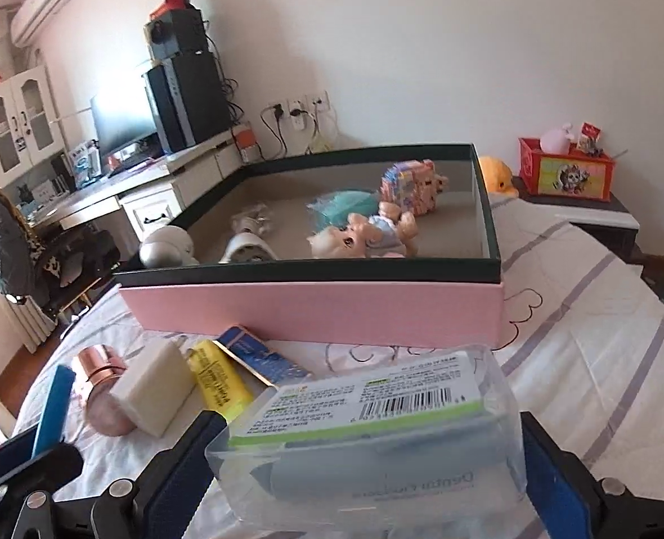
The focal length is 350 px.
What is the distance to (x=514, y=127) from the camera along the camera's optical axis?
1118 millimetres

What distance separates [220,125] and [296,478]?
56.98 inches

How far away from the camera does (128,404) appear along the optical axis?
0.513 feet

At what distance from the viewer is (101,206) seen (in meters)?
1.16

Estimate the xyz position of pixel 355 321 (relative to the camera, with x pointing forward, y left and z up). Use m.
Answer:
(0.194, -0.013, -0.029)

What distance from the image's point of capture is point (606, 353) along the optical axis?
14.8 cm

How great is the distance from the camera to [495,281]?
0.511ft

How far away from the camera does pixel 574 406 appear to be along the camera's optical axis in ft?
0.43

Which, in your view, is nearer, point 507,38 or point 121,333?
point 121,333

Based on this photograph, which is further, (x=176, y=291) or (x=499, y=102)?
(x=499, y=102)

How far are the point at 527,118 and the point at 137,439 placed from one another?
1.42 meters

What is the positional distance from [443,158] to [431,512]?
346 mm

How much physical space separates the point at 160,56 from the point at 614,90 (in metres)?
1.72

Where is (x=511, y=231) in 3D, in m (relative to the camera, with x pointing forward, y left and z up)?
(0.273, -0.154, 0.037)

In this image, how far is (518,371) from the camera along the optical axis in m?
0.16

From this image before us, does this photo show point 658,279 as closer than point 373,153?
No

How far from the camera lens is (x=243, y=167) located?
42.0 cm
